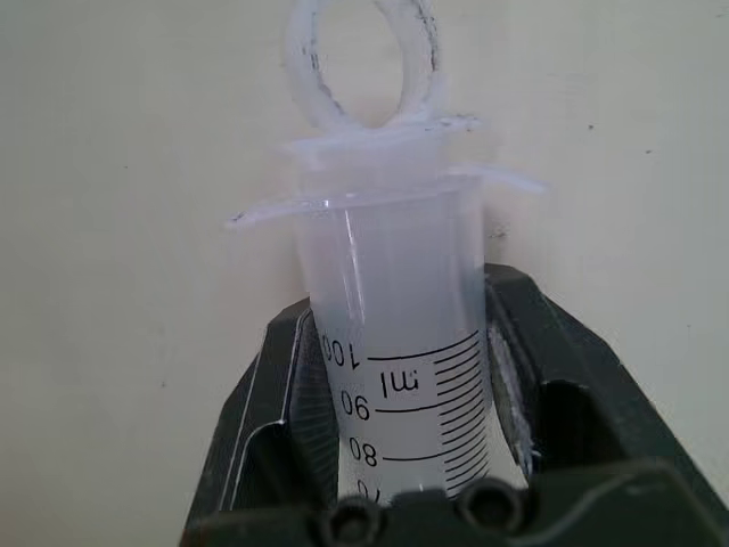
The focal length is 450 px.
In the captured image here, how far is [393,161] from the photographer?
72 millimetres

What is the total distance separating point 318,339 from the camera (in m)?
0.08

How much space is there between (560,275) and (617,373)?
0.04 metres

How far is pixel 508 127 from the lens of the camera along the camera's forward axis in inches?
3.85

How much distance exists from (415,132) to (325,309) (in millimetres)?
33

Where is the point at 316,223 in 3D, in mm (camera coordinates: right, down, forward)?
(-7, -8, 75)

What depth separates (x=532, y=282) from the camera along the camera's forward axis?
8.0 cm

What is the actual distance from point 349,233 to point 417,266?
0.01m

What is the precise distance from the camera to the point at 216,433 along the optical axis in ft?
0.20

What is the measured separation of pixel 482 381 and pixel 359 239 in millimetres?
35

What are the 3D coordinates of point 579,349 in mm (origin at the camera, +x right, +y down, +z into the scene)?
(32, 11, 66)

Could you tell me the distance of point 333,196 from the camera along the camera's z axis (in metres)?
0.07

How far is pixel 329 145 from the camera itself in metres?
0.07

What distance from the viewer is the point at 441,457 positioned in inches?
3.29

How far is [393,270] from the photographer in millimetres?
75

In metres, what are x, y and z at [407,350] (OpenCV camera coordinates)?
(0.008, 0.013, 0.078)

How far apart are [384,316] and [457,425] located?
0.03 meters

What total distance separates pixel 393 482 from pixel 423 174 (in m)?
0.06
